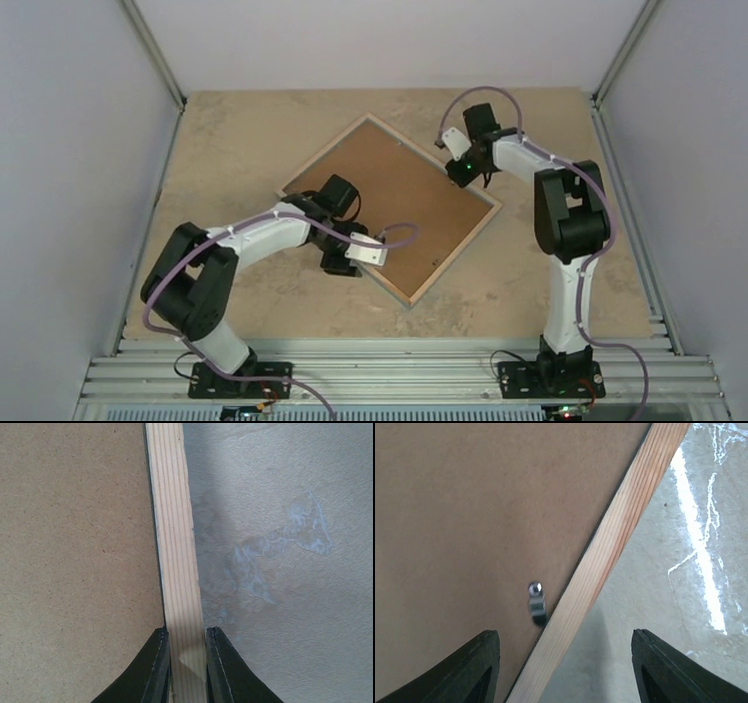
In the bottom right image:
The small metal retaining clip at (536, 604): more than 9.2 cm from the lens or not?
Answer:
yes
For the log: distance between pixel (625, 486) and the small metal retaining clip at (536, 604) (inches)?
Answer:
around 3.1 in
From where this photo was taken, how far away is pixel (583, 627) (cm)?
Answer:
around 12.6 cm
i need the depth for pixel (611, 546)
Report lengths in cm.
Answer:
around 11.7 cm
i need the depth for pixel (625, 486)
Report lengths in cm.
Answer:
around 11.6 cm
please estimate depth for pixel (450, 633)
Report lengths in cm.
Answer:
around 13.3 cm
